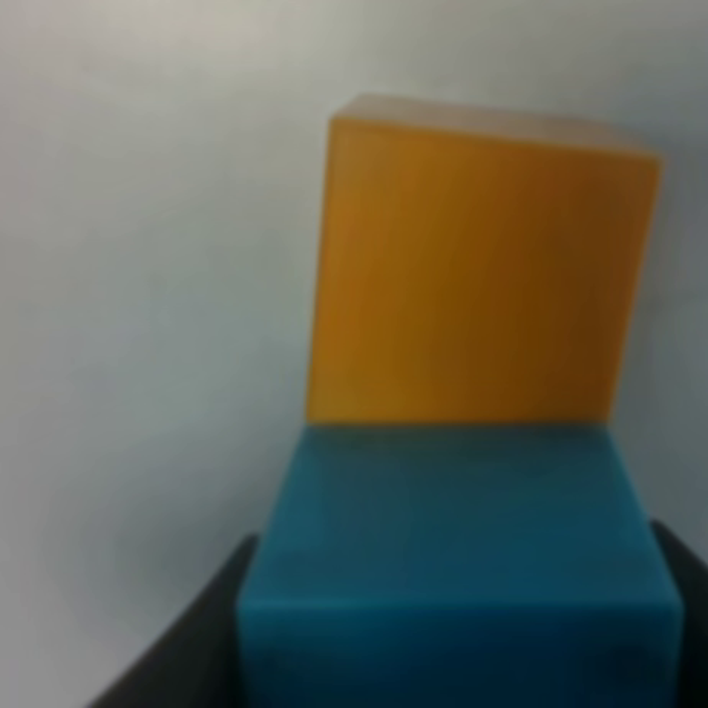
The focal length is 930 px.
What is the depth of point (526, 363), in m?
0.123
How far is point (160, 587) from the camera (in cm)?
17.0
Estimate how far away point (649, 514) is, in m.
0.173
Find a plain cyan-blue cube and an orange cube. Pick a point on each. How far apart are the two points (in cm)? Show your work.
Plain cyan-blue cube: at (439, 566), depth ~ 10.5 cm
Orange cube: at (483, 232), depth ~ 11.6 cm
Difference in the image plane ~ 3.9 cm
Depth difference = 11.6 - 10.5 = 1.1 cm
Straight-line distance = sqrt(difference in the image plane**2 + depth difference**2) = sqrt(3.9**2 + 1.1**2) = 4.1 cm
